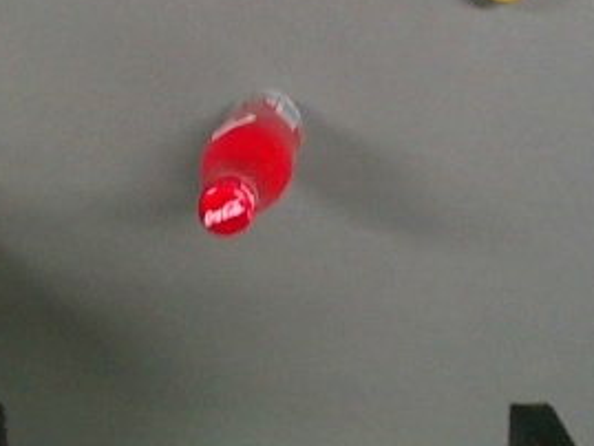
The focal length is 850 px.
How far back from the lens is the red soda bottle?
45.1 cm
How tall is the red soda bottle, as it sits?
18.1 cm
